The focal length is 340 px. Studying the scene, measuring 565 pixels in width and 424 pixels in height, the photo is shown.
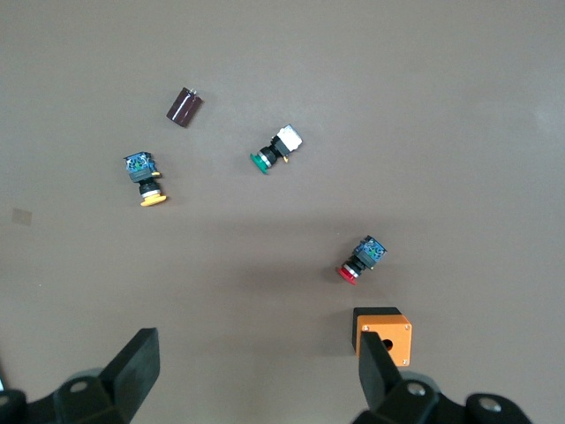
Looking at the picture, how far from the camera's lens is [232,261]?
1.853ft

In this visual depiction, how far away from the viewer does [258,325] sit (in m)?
0.583

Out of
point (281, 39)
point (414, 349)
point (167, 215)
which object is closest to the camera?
point (281, 39)

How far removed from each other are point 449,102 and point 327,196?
24.0cm

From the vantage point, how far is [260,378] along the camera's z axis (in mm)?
598

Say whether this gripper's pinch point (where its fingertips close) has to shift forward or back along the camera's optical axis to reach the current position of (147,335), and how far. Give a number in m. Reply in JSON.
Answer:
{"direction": "back", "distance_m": 0.024}

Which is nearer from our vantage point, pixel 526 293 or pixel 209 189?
pixel 209 189

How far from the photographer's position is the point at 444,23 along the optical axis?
513mm

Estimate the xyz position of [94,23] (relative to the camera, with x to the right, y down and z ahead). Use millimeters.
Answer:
(-283, -282, 502)

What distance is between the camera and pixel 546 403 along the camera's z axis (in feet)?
2.023

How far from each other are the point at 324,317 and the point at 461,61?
0.464m

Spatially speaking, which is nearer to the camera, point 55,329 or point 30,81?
point 30,81

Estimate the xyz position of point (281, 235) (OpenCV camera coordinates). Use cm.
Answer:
(-0.6, 3.6, 56.0)

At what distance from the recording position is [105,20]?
0.502m

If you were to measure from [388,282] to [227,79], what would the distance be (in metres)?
0.418

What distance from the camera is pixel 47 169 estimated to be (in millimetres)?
534

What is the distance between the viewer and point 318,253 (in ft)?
1.857

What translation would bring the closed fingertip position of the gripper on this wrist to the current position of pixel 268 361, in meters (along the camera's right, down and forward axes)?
(-0.017, 0.199, 0.430)

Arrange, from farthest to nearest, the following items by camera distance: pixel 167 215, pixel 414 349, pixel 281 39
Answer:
pixel 414 349 → pixel 167 215 → pixel 281 39

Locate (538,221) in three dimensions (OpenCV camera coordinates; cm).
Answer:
(42.3, 1.3, 56.5)

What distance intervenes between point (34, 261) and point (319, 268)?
18.47 inches

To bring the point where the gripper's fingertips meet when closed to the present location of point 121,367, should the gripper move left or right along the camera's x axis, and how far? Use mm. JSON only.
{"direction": "left", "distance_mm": 46}

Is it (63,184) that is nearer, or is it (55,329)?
(63,184)

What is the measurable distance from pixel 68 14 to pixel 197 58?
197 millimetres

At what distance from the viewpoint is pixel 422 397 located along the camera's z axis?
3.95 inches

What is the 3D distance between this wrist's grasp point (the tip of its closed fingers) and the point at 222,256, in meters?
0.410

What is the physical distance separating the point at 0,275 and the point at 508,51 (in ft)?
2.911
